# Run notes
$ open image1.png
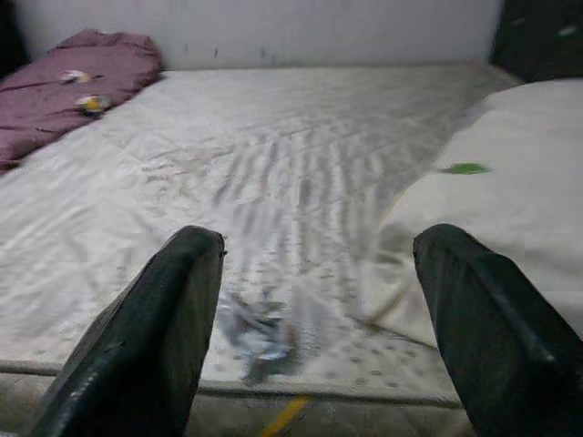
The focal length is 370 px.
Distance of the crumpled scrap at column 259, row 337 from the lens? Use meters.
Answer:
about 0.37 m
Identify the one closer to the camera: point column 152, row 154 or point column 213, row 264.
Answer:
point column 213, row 264
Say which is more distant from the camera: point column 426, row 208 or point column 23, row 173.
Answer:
point column 23, row 173
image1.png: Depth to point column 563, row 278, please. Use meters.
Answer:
about 0.29 m
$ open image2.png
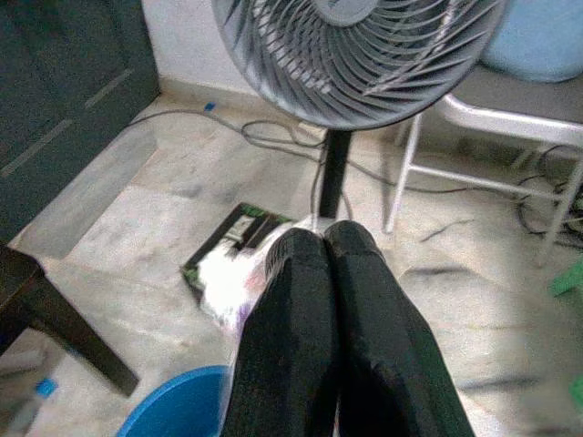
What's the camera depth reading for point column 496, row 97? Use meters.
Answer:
about 0.76 m
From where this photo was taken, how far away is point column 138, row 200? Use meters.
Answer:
about 1.02 m
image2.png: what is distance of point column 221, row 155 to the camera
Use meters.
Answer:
about 1.15 m
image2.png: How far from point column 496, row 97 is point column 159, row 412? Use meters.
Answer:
about 0.83 m
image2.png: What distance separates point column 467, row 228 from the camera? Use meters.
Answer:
about 1.00 m
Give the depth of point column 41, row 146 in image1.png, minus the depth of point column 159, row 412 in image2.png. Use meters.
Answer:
0.34 m
